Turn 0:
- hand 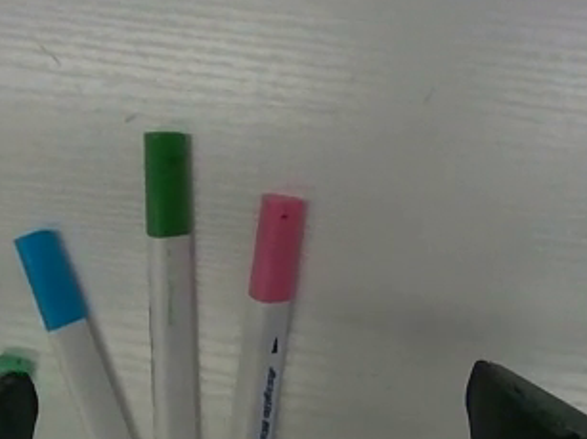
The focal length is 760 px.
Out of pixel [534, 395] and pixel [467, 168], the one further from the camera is pixel [467, 168].
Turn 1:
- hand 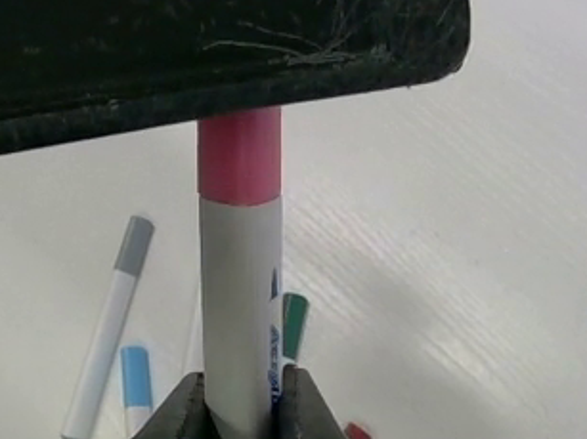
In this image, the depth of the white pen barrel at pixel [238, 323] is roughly 4.3 in.
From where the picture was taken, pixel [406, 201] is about 14.1 in away.
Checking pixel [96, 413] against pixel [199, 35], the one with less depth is pixel [199, 35].
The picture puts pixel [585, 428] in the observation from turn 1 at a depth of 12.0 in.
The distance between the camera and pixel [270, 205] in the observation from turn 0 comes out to 8.7 in.
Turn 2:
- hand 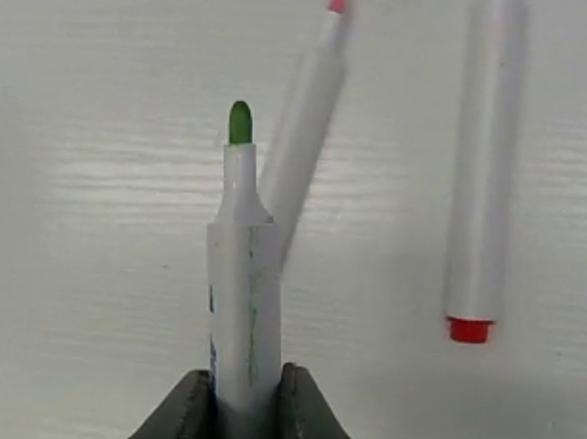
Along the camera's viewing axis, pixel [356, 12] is 8.5 in out.
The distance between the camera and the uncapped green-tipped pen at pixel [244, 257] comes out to 5.1 in.
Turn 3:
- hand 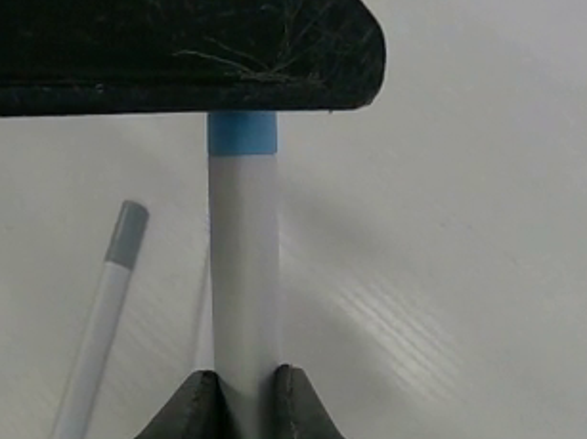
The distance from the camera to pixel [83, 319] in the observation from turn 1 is 15.0 in.
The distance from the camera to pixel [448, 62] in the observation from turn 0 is 8.4 in.
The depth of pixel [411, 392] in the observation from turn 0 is 8.8 in.
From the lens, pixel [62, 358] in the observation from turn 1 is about 14.8 in away.
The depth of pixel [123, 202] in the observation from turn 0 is 9.1 in.
